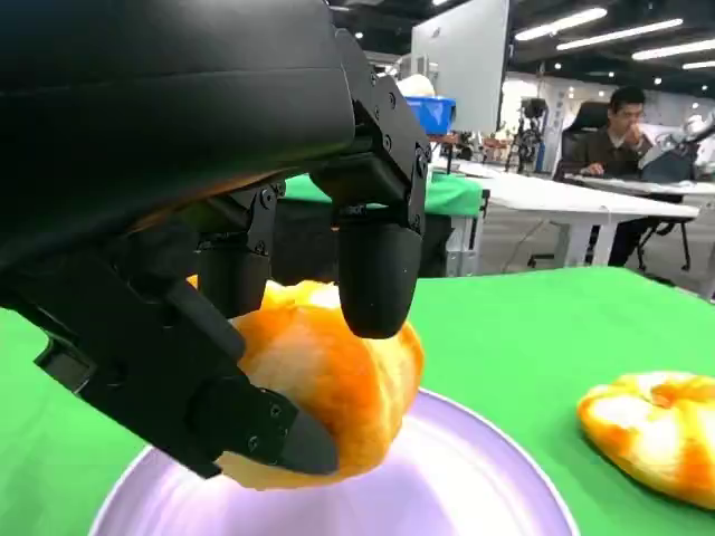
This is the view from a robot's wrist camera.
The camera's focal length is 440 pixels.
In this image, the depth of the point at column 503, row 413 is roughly 30.0 cm.
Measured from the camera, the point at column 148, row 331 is 8.0 cm away.
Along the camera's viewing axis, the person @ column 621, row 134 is 239.9 cm out.
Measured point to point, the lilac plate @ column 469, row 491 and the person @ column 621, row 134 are 271.2 cm apart.
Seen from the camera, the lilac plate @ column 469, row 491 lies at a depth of 22.0 cm.
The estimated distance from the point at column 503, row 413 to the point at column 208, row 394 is 25.7 cm.
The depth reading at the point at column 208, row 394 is 8.9 cm.
